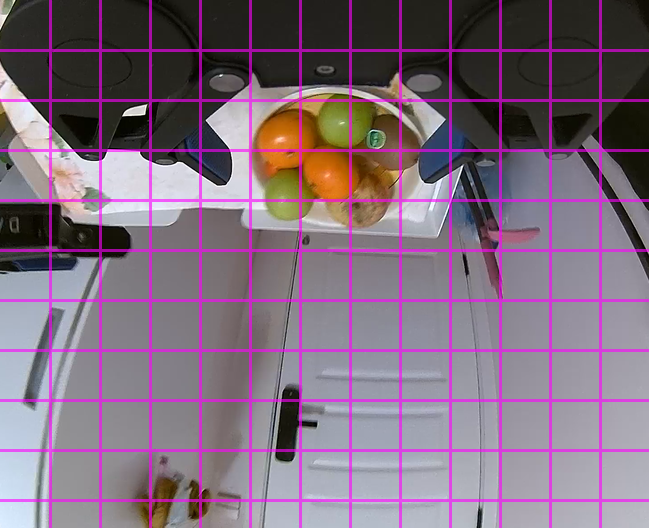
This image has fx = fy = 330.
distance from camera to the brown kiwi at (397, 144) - 30.2 cm.
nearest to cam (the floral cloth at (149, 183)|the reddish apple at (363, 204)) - The reddish apple.
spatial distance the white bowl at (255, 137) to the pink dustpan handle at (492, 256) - 43.2 cm.
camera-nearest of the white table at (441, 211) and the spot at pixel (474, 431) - The white table at (441, 211).
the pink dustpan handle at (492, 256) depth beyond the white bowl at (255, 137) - 20.1 cm.
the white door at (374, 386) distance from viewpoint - 117.1 cm.
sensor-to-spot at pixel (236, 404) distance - 114.0 cm.
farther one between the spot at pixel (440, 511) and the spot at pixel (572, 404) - The spot at pixel (440, 511).
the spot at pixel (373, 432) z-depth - 107.8 cm.
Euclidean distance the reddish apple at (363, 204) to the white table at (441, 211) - 12.4 cm.
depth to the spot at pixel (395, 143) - 30.2 cm.
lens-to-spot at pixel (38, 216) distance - 10.5 cm.
